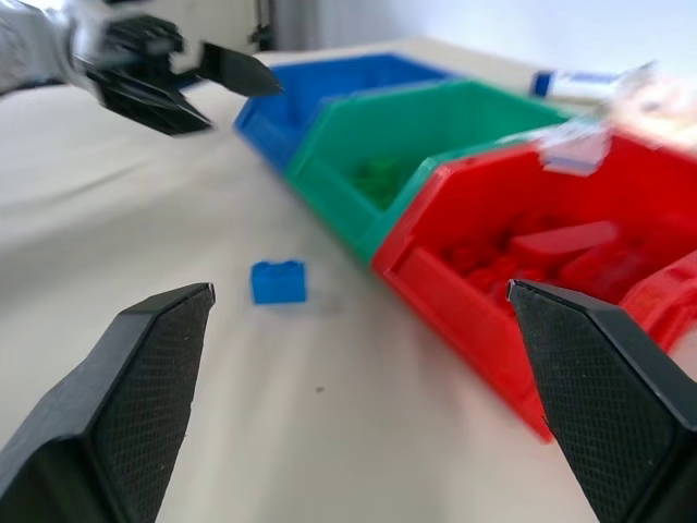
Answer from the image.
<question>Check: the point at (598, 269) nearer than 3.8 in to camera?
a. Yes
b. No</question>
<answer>b</answer>
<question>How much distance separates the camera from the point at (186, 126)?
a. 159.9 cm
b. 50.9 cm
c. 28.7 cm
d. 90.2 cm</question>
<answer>c</answer>
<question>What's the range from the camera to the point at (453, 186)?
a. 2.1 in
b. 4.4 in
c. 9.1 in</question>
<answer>c</answer>
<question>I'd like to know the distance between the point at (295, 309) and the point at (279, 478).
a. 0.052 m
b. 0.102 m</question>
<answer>b</answer>
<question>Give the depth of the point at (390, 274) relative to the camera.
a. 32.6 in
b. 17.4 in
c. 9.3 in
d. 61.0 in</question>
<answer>c</answer>
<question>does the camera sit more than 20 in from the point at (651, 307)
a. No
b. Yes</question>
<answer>a</answer>
